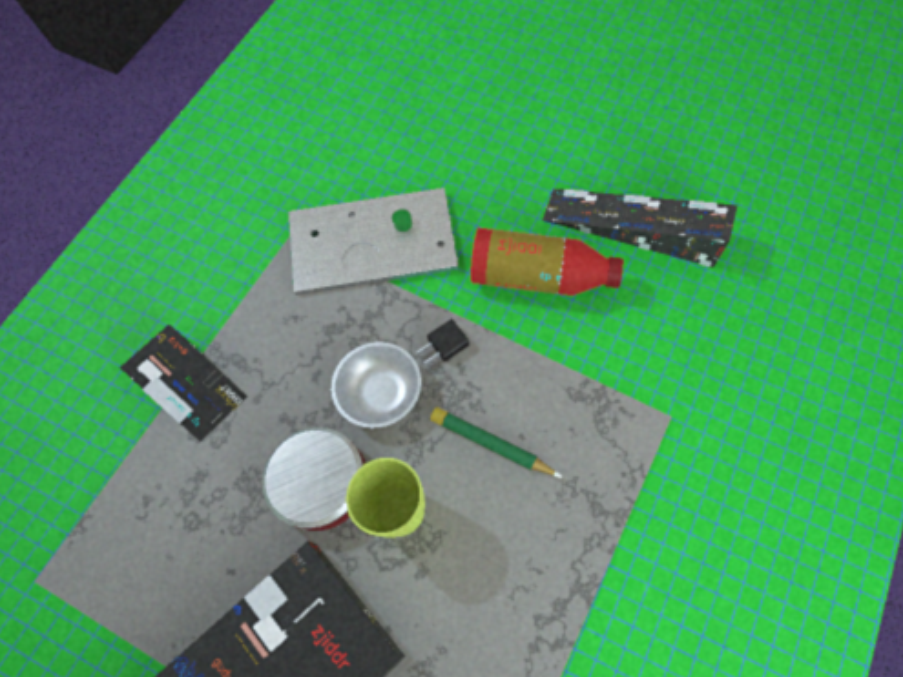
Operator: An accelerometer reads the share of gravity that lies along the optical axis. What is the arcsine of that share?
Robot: approx. 67 degrees
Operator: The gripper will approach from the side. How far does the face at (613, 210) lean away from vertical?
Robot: approx. 74 degrees
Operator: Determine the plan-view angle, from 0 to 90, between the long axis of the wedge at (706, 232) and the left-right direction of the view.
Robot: approx. 20 degrees
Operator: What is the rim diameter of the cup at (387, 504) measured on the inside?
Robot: approx. 54 mm
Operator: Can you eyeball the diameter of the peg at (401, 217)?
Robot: approx. 20 mm
